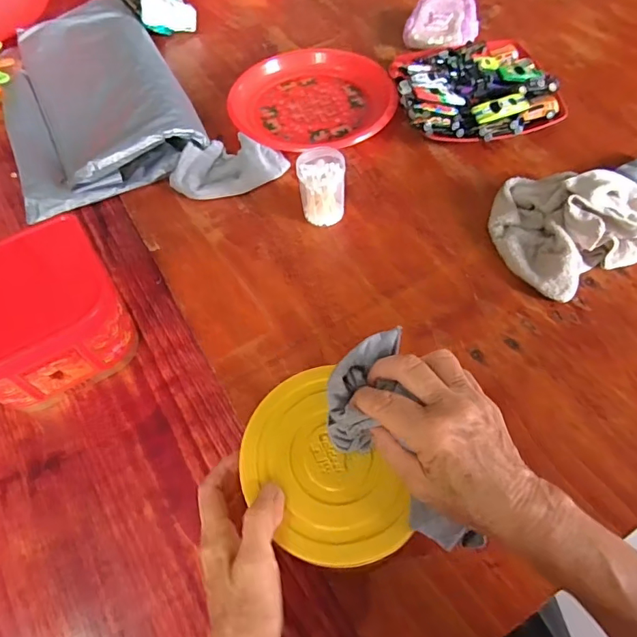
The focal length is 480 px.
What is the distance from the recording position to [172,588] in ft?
1.283

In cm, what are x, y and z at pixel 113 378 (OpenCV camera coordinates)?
(-20.9, 6.2, 49.2)

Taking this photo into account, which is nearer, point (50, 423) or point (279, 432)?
point (279, 432)

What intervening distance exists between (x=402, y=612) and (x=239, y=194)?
1.575 ft

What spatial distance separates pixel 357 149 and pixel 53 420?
476 millimetres

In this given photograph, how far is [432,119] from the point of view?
1.977 ft

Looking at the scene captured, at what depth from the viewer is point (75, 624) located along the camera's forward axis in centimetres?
38.4

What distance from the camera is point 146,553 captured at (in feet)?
1.331

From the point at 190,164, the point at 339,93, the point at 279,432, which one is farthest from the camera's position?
the point at 339,93

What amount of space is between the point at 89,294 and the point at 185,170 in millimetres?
235

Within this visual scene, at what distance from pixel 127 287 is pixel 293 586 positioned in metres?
0.355

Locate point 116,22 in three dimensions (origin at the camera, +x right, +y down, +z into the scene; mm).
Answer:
(-318, -467, 761)

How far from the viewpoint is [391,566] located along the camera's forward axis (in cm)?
39.2

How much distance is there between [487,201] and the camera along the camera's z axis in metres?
0.578

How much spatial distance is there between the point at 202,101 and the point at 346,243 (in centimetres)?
34.9

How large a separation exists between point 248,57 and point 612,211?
586 mm

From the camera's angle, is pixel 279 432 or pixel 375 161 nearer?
pixel 279 432

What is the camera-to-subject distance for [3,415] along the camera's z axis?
0.471m

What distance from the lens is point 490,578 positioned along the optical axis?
1.247 feet

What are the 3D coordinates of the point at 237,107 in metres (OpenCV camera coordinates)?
(-0.111, -0.291, 0.664)

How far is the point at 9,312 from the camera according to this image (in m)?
0.426

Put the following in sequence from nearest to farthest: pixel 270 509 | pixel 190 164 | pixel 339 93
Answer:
pixel 270 509 → pixel 190 164 → pixel 339 93

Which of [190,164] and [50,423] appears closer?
[50,423]
